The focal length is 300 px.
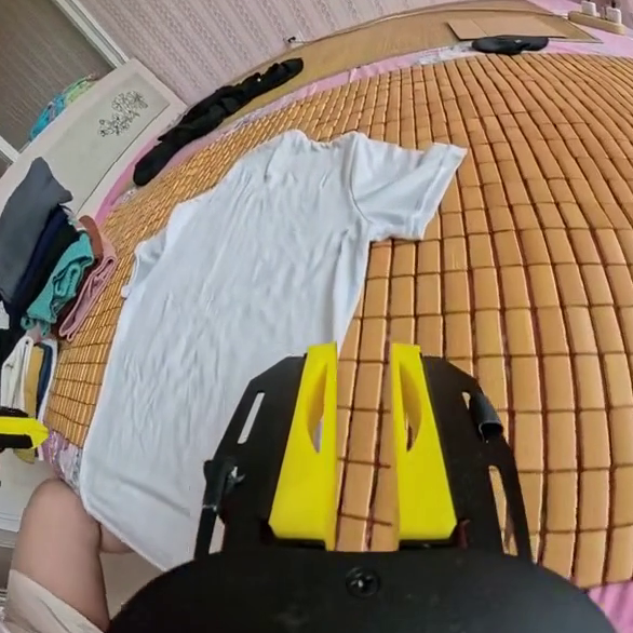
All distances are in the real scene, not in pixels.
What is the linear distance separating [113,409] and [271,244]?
1.078 feet

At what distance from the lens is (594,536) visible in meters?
0.10

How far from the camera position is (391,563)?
0.137ft

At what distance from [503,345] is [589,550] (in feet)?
0.50

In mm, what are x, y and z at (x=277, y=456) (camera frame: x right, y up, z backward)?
(-11, -35, -73)

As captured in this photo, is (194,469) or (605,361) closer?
(605,361)

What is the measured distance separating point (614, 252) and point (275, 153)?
0.50m

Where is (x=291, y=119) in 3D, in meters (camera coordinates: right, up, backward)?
(-0.067, 0.425, -0.591)

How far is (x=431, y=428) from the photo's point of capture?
74mm

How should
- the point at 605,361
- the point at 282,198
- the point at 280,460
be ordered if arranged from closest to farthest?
1. the point at 280,460
2. the point at 605,361
3. the point at 282,198

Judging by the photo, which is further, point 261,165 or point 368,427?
point 261,165

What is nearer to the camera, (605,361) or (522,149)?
(605,361)

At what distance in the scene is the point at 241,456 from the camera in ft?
0.24

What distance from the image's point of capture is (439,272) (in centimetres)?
24.1

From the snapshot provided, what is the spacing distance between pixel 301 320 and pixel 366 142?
0.911 feet

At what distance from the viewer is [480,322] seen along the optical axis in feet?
0.66

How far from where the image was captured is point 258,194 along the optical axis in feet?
1.51

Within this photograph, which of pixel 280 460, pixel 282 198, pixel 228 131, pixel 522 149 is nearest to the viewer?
pixel 280 460

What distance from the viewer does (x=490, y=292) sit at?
8.21 inches

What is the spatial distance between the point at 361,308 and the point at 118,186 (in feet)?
4.95

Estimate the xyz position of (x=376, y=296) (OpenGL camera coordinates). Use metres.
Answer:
(0.051, 0.018, -0.259)

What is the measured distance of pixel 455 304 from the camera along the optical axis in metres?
0.22
